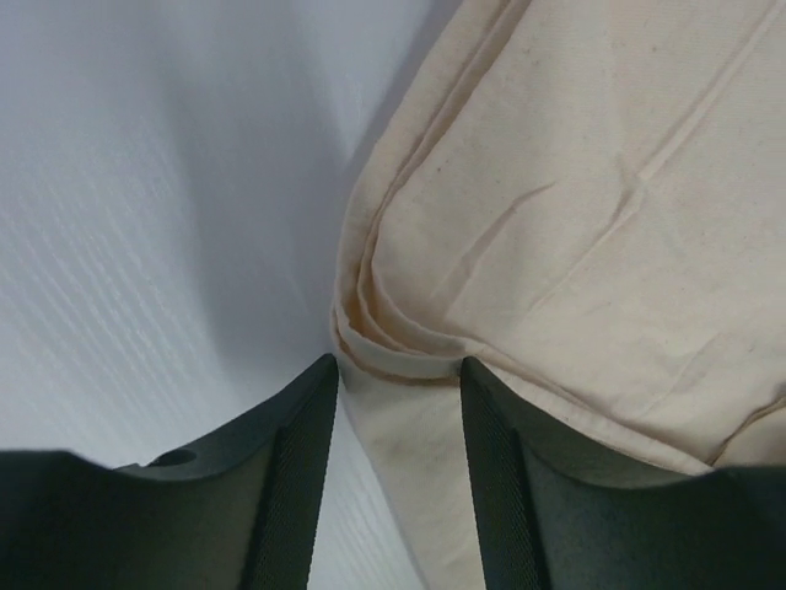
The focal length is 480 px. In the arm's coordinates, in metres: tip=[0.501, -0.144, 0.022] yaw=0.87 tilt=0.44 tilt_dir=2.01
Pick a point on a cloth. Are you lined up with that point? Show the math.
Cloth: pixel (566, 214)
Going straight down, the gripper lands at: (397, 364)
Offset right in the image ≈ 0.050 m
Offset up in the image ≈ 0.045 m
Image right, in the arm's axes = (cos(yaw), sin(yaw)) = (cos(0.87), sin(0.87)) = (0.645, 0.764)
Image up, in the arm's axes = (-sin(yaw), cos(yaw)) = (-0.764, 0.645)
Move = offset right × image right + offset up × image up = 0.050 × (0.645, 0.764) + 0.045 × (-0.764, 0.645) = (-0.002, 0.067) m
Goal = tip + move = (0.501, -0.144) + (-0.002, 0.067) = (0.499, -0.077) m
Distance to move = √((-0.002)² + 0.067²) = 0.067 m
Lined up (within 0.02 m)? 0.067 ≥ 0.02, so no
